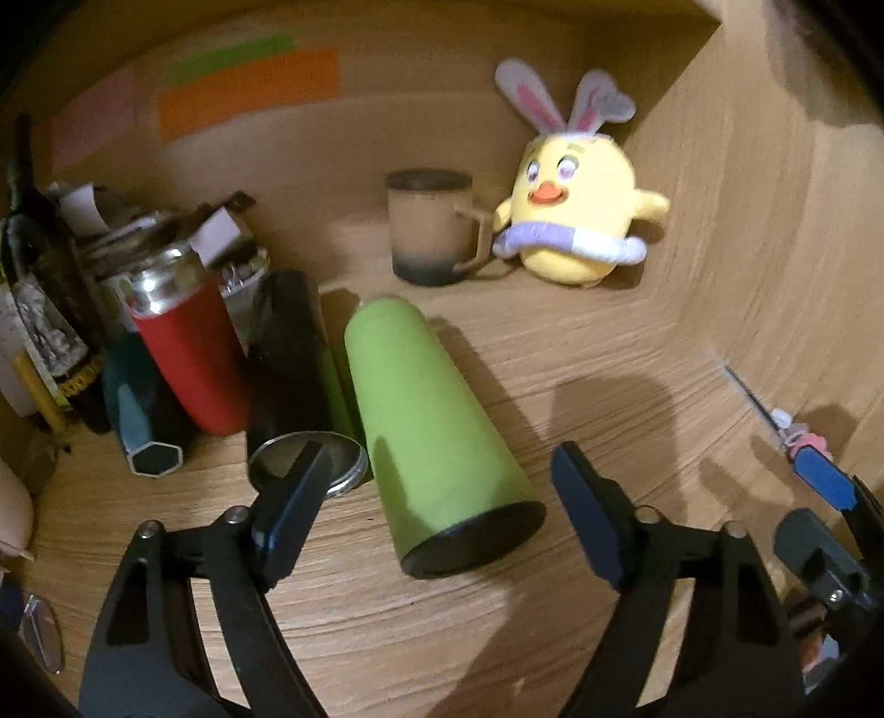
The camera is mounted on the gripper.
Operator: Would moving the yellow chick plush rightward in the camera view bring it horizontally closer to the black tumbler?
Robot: No.
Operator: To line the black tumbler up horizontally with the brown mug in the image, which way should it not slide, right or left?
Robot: Left.
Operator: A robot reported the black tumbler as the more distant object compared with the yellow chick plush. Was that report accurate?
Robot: No.
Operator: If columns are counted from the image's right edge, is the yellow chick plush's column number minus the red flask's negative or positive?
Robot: Negative.
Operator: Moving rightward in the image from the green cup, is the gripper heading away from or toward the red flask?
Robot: Away from.
